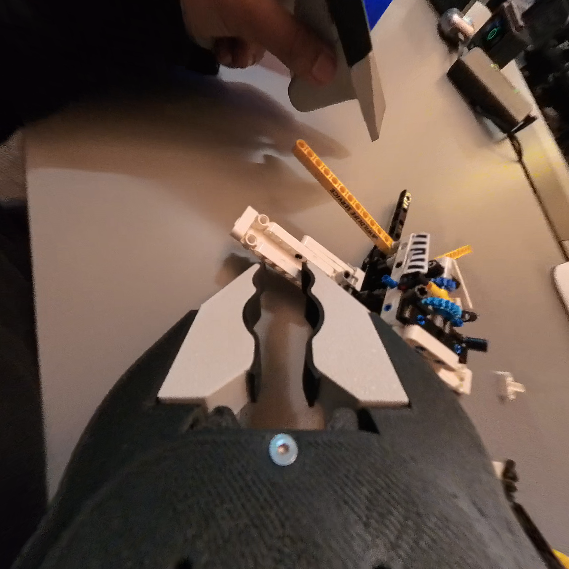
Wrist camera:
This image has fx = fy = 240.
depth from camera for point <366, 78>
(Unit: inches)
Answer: ~6.0 in
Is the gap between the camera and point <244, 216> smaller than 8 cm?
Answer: no
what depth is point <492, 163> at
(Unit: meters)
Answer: ~0.337 m
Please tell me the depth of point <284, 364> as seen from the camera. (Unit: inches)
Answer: ~6.2 in
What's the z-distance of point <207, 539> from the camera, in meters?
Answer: ~0.039 m
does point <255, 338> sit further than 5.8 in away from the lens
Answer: no
